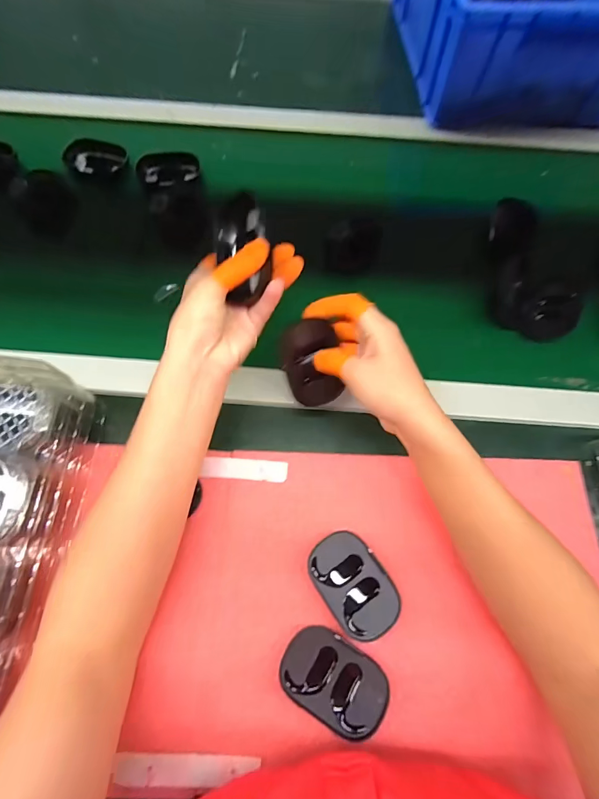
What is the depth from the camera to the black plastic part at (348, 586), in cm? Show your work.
Edges: (323, 539), (386, 633)
Physical size parallel to the image plane ≈ 10.1 cm
Apparent size = √((386 - 323)² + (633 - 539)²) = 113 px
Focal length ≈ 390 px
Distance = focal length · physical size / apparent size = 390 · 10.1 / 113 = 34.9 cm
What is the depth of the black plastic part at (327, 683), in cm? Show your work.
Edges: (287, 646), (383, 718)
Physical size parallel to the image plane ≈ 9.9 cm
Apparent size = √((383 - 287)² + (718 - 646)²) = 120 px
Distance = focal length · physical size / apparent size = 390 · 9.9 / 120 = 32.2 cm
